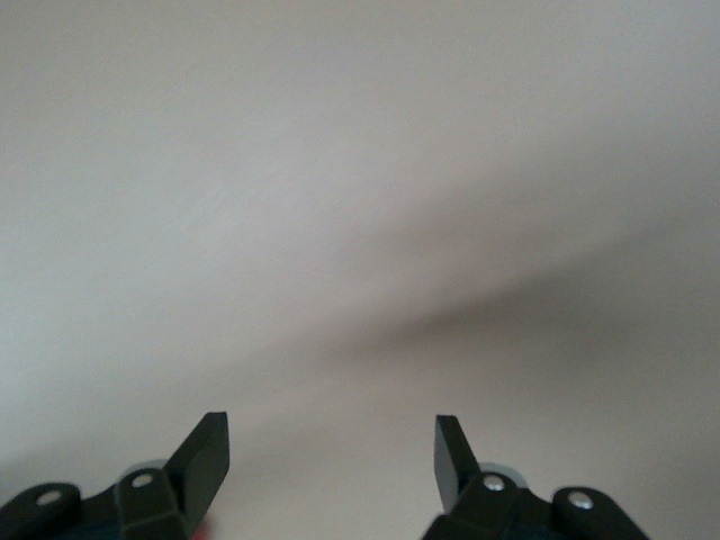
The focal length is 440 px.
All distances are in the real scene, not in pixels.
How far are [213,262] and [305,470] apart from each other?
0.531 feet

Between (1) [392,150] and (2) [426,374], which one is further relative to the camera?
(2) [426,374]

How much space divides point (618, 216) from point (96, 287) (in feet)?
1.129

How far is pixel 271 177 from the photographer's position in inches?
10.83

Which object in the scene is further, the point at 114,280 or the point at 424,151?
the point at 114,280

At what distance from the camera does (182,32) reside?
263mm

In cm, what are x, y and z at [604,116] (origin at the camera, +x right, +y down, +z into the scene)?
(14.2, -9.1, 25.3)

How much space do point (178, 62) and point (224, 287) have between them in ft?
0.471

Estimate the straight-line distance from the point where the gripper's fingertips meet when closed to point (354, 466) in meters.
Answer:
0.164

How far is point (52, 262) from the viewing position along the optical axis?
0.975 feet

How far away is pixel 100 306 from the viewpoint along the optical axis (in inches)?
11.82

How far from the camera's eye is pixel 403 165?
0.268 metres

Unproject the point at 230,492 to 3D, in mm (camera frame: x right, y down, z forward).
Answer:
(-98, 163, 320)

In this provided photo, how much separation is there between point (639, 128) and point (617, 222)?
0.055m

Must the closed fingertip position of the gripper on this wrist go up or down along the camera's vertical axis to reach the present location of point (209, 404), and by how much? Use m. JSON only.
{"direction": "down", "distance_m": 0.034}

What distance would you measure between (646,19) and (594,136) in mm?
67

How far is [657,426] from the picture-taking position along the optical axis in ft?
0.936

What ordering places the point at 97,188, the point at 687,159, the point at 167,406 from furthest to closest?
the point at 167,406, the point at 97,188, the point at 687,159

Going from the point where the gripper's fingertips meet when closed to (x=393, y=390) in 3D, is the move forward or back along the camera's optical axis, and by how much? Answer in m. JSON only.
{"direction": "forward", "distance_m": 0.132}

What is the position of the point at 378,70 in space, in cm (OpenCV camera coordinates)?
(0.9, -12.0, 25.8)

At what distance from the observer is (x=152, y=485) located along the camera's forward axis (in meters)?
0.108

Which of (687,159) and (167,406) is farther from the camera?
(167,406)

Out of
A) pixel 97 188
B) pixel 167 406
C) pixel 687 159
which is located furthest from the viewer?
pixel 167 406

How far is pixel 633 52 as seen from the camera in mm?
246

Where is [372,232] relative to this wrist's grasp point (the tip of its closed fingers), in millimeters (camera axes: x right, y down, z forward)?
(17, -85, 113)

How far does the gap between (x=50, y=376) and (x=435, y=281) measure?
0.285m

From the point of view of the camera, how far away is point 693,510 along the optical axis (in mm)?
294
